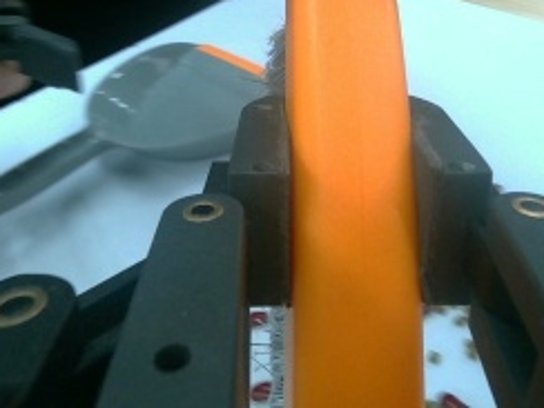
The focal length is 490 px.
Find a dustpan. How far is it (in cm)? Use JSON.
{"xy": [166, 101], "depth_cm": 42.4}
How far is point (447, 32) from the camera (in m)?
0.42
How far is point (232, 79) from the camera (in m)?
0.42
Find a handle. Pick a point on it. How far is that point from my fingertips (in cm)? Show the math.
Where the fingertips would meet: at (340, 168), depth ~ 11.2 cm
Handle: at (348, 150), depth ~ 8.2 cm
Forward = object depth - fingertip depth = 8.2 - 11.2 = -3.0 cm
Right of the fingertips ~ -0.1 cm
Down from the fingertips ~ -0.5 cm
Straight-line distance = sqrt(forward**2 + right**2 + down**2) = sqrt((-3.0)**2 + (-0.1)**2 + (-0.5)**2) = 3.0 cm
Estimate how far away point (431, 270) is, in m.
0.08
